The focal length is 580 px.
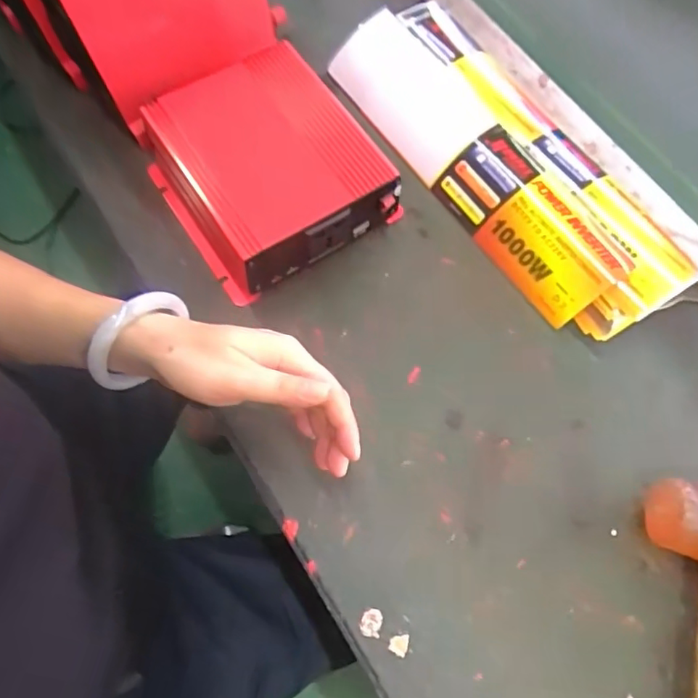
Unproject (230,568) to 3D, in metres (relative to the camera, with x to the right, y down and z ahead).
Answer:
(-0.120, 0.221, 0.581)

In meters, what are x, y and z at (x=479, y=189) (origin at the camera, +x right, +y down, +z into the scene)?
(0.110, -0.133, 0.482)

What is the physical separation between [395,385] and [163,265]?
21.6 cm

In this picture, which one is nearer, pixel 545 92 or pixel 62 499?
pixel 62 499

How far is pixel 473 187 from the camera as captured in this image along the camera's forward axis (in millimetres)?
487

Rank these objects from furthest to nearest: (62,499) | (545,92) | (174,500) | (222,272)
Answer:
(174,500)
(545,92)
(222,272)
(62,499)

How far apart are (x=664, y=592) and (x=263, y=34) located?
533 millimetres

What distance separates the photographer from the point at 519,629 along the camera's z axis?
39.6 centimetres

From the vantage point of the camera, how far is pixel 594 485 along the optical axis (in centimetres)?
43.0

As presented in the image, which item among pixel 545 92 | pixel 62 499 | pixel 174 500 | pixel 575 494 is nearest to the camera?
pixel 62 499

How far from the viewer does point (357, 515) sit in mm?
417

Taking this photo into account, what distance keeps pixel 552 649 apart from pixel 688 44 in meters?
1.069

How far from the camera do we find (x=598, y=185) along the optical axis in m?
0.472

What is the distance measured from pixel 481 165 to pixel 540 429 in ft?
0.735

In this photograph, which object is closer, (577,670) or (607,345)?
(577,670)

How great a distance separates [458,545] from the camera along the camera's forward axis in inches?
16.26

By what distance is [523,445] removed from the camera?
441 millimetres

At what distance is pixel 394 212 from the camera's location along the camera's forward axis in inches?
19.01

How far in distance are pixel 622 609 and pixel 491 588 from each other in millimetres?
90

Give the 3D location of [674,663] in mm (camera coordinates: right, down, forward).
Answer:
(218, 211, 386)

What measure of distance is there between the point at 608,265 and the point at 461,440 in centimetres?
17.8

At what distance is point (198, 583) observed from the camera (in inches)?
21.95

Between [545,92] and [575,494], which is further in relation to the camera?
[545,92]
